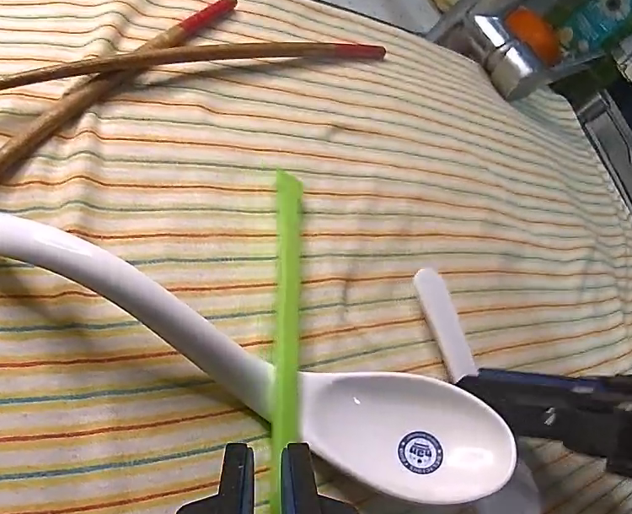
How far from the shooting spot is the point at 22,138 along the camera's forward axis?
5.39 inches

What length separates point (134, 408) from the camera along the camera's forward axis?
0.407 feet

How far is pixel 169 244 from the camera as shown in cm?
15.4

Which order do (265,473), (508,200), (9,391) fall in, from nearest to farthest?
(9,391), (265,473), (508,200)

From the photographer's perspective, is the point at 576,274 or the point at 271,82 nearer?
the point at 271,82

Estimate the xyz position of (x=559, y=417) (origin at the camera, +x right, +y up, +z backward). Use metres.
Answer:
(0.076, -0.047, -0.142)

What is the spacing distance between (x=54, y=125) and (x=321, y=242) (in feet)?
0.332

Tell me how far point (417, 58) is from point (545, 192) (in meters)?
0.117

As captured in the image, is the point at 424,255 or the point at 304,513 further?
the point at 424,255

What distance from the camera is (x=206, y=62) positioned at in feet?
0.666

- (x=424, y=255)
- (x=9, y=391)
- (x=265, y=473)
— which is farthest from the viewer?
(x=424, y=255)

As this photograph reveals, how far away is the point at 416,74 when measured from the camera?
29.4cm

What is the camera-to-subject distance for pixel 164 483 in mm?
119

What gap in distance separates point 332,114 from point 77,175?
12.3cm

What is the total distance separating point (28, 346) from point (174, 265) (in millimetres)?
51

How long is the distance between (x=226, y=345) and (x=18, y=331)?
0.182 ft

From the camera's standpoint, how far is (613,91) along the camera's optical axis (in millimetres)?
606

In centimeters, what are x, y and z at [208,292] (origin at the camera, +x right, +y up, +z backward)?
(-3.2, -1.0, -15.3)

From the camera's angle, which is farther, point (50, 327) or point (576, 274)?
point (576, 274)

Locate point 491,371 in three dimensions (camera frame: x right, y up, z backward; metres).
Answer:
(0.065, -0.040, -0.178)

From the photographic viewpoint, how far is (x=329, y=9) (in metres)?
0.275

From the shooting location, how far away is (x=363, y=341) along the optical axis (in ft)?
0.579

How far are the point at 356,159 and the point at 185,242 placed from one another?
0.312ft
